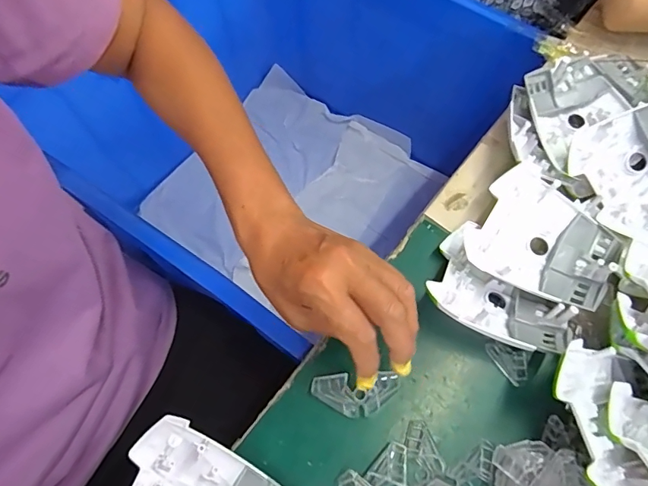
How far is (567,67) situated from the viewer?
37.4 cm

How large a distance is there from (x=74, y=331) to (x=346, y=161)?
595mm

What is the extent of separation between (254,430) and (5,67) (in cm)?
27.6

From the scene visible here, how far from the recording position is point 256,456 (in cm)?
30.7

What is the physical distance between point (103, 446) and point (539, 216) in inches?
16.30

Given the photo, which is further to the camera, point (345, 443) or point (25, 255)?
point (345, 443)

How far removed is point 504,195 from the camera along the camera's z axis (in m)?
0.35

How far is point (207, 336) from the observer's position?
488 mm

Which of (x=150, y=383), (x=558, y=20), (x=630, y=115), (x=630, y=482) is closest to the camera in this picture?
(x=630, y=482)

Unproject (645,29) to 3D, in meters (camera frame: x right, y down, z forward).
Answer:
(0.337, -0.224, 0.431)

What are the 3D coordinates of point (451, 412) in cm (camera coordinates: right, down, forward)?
(9.4, 12.5, 31.5)

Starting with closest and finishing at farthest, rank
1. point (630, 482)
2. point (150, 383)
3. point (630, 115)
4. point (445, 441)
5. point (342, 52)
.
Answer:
point (630, 482) < point (445, 441) < point (630, 115) < point (150, 383) < point (342, 52)

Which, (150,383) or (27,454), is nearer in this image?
(27,454)

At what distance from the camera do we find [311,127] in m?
0.90

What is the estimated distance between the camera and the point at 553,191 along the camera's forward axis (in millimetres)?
342

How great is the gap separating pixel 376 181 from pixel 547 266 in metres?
0.53

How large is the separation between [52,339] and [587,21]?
609mm

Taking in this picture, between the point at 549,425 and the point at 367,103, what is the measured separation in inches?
26.57

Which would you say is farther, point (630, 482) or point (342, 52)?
point (342, 52)

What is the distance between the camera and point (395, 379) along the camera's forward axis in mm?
321

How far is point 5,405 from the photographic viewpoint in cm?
33.2

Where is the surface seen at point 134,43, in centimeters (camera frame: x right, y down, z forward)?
(-15.0, -15.9, 36.7)

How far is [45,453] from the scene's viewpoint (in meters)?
0.36
